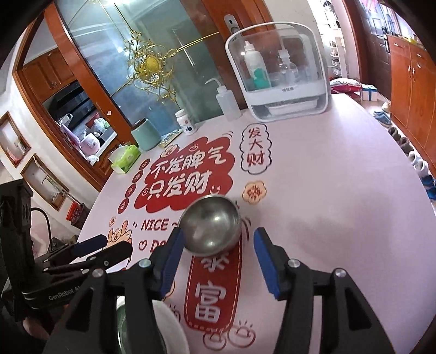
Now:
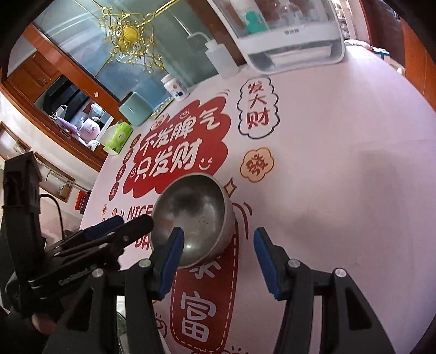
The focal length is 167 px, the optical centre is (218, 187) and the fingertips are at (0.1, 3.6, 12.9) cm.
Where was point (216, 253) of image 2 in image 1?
[226, 250]
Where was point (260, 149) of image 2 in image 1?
[257, 182]
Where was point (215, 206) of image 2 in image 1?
[228, 218]
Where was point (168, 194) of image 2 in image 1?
[191, 209]
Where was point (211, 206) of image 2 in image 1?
[226, 218]
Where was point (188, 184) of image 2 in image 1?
[207, 203]
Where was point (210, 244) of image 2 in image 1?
[222, 244]
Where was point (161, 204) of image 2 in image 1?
[186, 215]
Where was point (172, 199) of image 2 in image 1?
[195, 213]
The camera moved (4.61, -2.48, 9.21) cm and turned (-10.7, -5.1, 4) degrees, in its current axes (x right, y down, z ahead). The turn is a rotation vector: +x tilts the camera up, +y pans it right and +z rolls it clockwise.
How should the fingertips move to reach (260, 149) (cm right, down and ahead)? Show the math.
Same point in image 1: (257, 182)
Lens distortion: too large to triangulate
Depth by eye: about 23.7 cm
Right of the camera: about 6.2 cm
Down from the camera: about -5.6 cm
Offset = (right, down, depth) - fingertips = (6.2, -5.6, 23.7) - (0.1, 3.6, 12.9) = (6.1, -9.2, 10.8) cm
If I closed now, would that point be between the fingertips? no
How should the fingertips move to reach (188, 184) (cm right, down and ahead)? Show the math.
Same point in image 1: (207, 203)
Lens distortion: small
Without the rotation = (207, 203) rotated by (10.7, 5.1, -4) degrees = (222, 172)
Disparity in x = 222 - 188 = 34 px
Pixels from centre = 222 - 218 = 4 px
Depth = (focal length * move right - pixels from centre * move ahead) / disparity = (167 * 4.61 - 4 * 9.21) / 34 = (769.87 - 36.84) / 34 = 733.03 / 34 = 21.6 cm
Right of the camera = (x - centre x) * depth / focal length = (188 - 218) * 21.6 / 167 = -3.9 cm
Down from the camera = (y - centre y) * depth / focal length = (184 - 187) * 21.6 / 167 = -0.4 cm
Offset = (right, down, depth) - fingertips = (-3.9, -0.4, 21.6) - (0.1, 3.6, 12.9) = (-4.0, -4.0, 8.7) cm
If I closed now, would that point be between the fingertips? no
